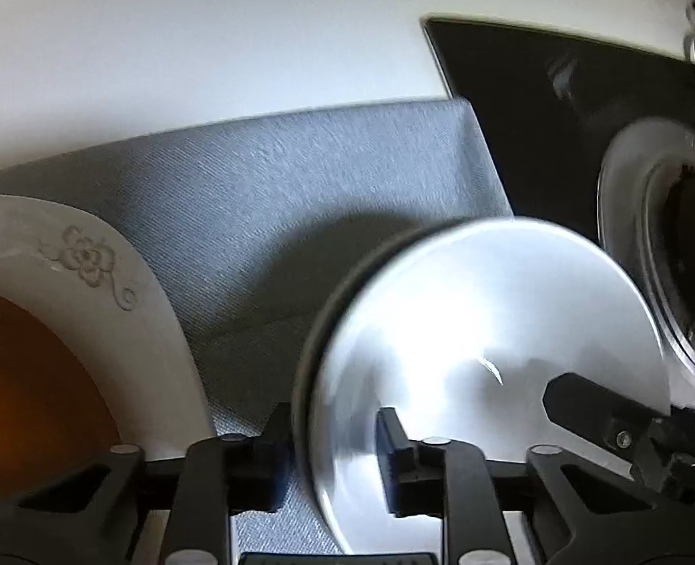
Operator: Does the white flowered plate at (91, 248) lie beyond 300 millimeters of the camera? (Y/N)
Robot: N
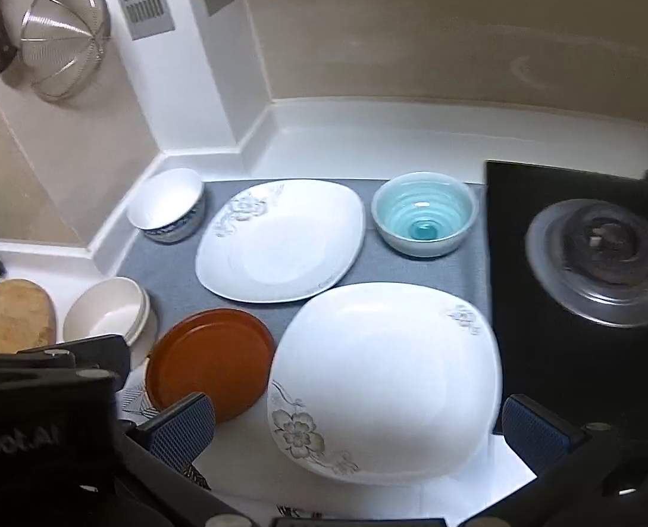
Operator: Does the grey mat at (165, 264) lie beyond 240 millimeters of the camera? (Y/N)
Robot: Y
